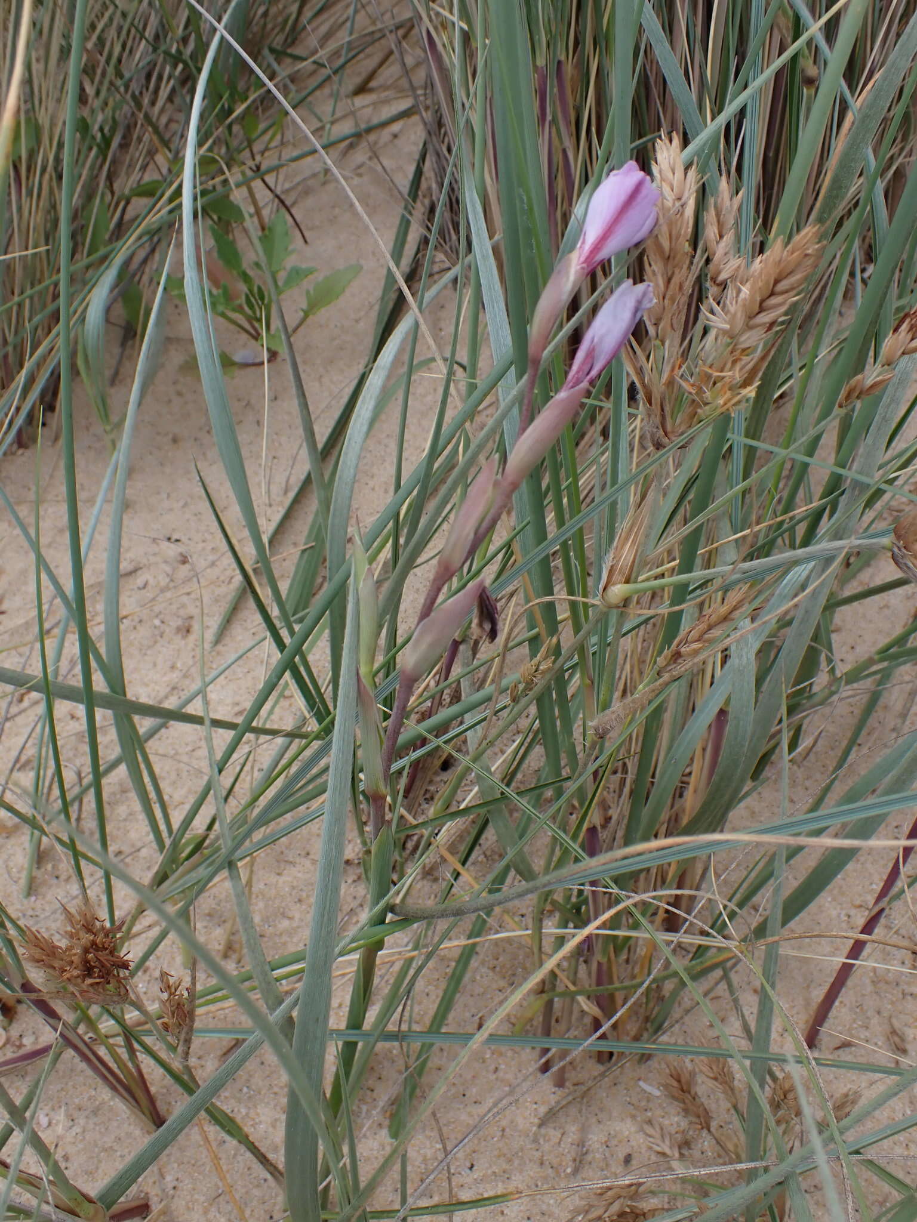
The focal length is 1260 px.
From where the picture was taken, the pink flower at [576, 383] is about 33cm away.
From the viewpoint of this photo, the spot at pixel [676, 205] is 34cm away.
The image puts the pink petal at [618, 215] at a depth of 32cm.
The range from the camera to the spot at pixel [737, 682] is 47cm.
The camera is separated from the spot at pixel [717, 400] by 34cm.
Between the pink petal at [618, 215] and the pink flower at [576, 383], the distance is 4cm.
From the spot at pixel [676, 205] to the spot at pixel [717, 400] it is 5cm.
